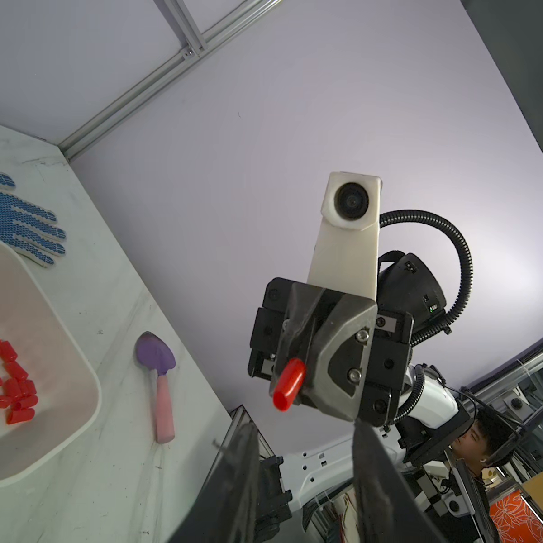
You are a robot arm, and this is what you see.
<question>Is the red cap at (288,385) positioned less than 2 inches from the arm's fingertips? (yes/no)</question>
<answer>Yes</answer>
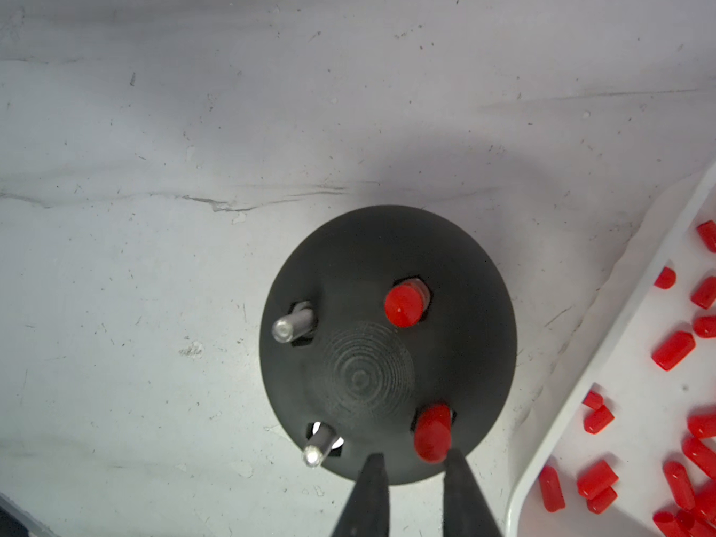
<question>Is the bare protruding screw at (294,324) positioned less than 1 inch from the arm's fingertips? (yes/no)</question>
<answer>No</answer>
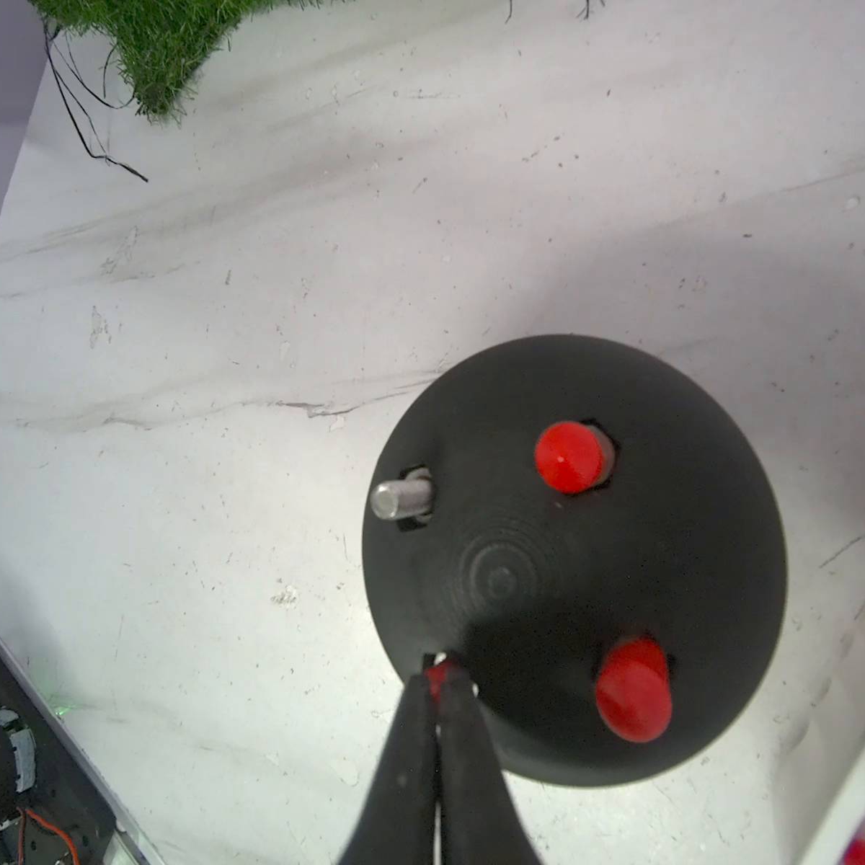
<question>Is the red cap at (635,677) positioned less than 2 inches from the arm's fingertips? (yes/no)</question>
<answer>Yes</answer>
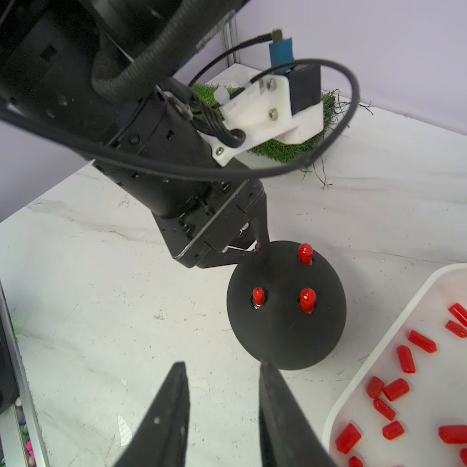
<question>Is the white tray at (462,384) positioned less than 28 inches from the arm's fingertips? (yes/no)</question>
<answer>Yes</answer>
